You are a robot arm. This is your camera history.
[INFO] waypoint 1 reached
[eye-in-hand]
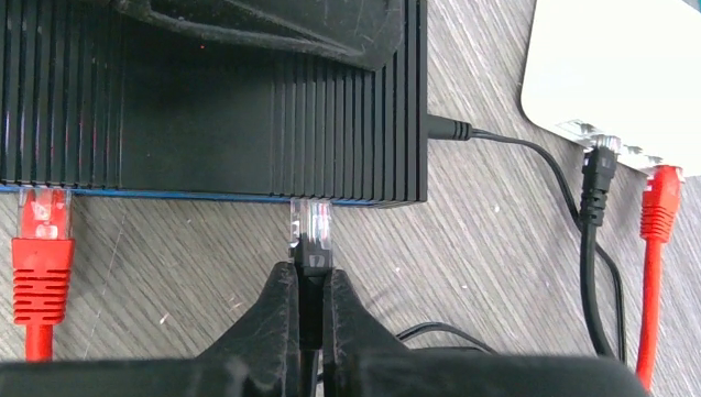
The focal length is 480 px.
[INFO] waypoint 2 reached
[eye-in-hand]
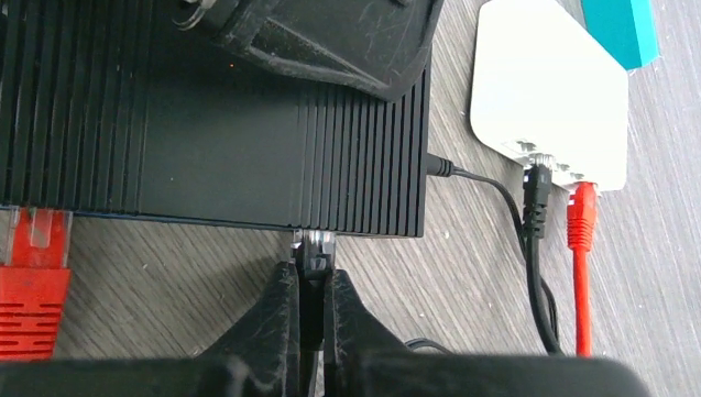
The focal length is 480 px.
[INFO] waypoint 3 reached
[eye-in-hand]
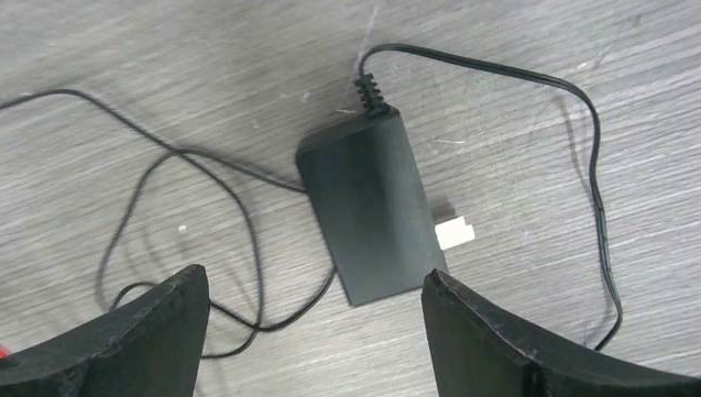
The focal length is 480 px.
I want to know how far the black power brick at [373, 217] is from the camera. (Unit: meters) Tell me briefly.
0.191 m.
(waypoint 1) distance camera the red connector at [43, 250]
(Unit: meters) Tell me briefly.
Roughly 0.118 m.
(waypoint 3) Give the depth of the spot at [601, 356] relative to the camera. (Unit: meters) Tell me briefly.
About 0.081 m from the camera.
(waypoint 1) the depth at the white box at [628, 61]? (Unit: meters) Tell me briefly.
0.197 m, roughly.
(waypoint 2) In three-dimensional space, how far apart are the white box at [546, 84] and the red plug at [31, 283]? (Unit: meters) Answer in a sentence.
They're about 0.198 m apart.
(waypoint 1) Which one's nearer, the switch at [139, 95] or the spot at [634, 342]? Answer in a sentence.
That would be the switch at [139, 95].
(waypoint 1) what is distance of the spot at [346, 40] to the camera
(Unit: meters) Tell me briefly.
About 0.126 m from the camera.
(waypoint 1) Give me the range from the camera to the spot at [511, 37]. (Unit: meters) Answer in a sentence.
I'd estimate 0.206 m.
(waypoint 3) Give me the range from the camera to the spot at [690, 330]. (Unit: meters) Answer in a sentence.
It's 0.237 m away.
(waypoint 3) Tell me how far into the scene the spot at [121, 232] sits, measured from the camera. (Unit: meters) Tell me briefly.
Roughly 0.226 m from the viewpoint.
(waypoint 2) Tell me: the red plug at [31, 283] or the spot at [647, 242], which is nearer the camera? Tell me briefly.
Should be the red plug at [31, 283].
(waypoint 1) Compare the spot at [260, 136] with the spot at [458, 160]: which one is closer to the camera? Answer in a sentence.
The closer one is the spot at [260, 136].
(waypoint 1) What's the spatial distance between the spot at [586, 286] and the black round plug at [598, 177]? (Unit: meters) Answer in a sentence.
I'd say 0.046 m.
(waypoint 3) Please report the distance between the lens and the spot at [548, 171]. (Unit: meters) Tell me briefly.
0.215 m, roughly.
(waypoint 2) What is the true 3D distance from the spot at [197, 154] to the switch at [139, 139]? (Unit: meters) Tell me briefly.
~0.013 m
